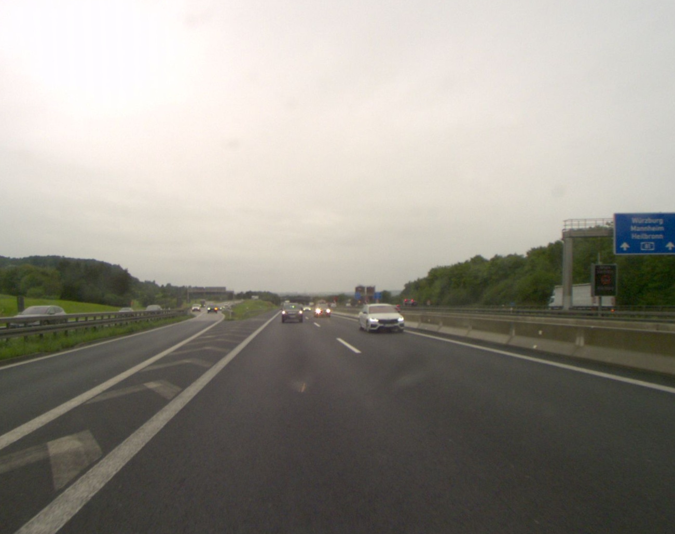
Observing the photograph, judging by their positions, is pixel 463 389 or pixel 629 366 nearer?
pixel 463 389

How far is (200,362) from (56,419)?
6885mm

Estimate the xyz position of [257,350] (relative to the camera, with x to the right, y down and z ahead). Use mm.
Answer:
(-2912, 2953, 16105)

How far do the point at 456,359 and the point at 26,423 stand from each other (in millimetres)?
10384

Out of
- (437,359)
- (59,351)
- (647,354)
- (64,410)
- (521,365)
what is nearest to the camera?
(64,410)

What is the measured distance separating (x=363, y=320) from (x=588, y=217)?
2723 centimetres

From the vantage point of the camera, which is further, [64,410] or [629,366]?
[629,366]

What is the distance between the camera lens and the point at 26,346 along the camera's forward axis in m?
16.9

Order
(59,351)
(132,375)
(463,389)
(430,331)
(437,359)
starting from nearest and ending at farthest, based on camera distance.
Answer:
(463,389)
(132,375)
(437,359)
(59,351)
(430,331)

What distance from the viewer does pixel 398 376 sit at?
1038 centimetres

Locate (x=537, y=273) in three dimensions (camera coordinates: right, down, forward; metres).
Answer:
(32.94, 1.45, 84.38)

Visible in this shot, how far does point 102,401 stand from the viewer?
7840 mm

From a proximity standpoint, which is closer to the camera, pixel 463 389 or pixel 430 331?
pixel 463 389

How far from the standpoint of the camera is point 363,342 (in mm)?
18673

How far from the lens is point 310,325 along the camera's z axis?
33526 millimetres

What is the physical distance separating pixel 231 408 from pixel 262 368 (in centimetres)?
449

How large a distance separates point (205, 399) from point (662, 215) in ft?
152

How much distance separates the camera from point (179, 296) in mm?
55314

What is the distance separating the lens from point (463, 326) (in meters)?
19.8

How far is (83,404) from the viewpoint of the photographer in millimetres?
7628

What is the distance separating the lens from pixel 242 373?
11.1m

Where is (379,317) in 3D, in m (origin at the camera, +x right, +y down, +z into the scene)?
(1.97, 2.71, 25.14)

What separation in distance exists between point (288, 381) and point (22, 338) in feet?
40.6
